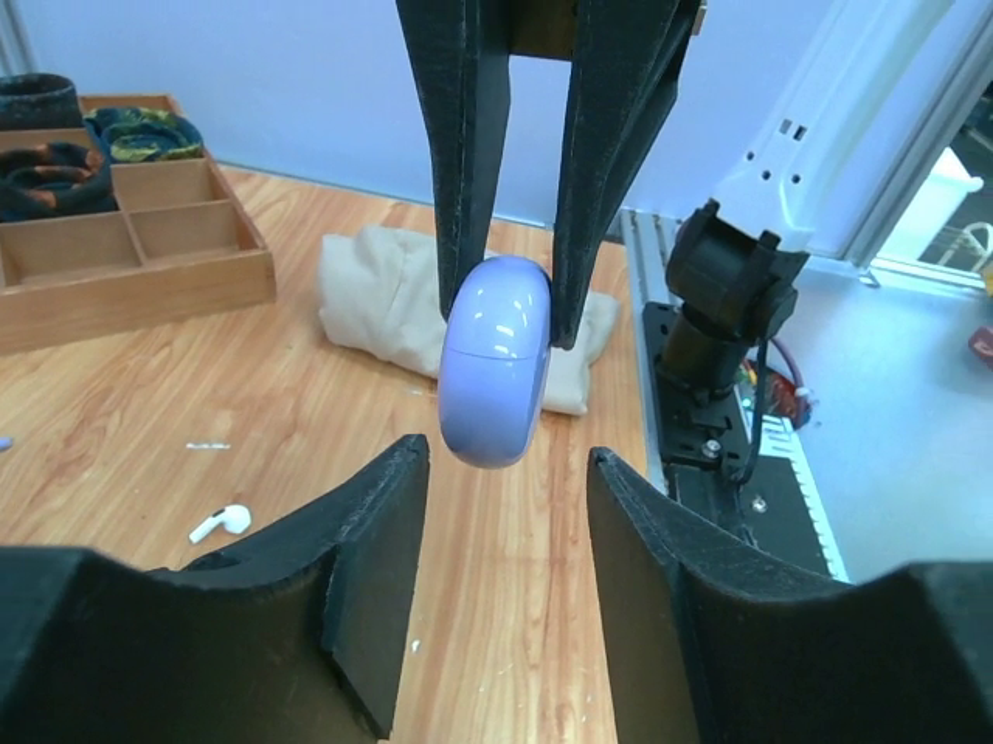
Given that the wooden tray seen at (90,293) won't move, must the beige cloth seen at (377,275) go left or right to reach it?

left

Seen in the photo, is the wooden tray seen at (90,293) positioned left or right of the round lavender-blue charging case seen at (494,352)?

left

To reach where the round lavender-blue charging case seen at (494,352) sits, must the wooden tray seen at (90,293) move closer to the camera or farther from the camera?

closer

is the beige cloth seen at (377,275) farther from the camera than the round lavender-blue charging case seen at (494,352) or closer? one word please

farther

